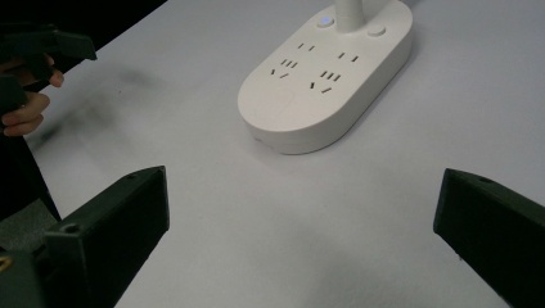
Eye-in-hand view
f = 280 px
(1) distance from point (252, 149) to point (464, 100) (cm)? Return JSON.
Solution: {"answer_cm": 16.5}
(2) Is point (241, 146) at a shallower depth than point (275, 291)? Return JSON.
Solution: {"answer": false}
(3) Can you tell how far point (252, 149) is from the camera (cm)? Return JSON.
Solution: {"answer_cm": 24.1}
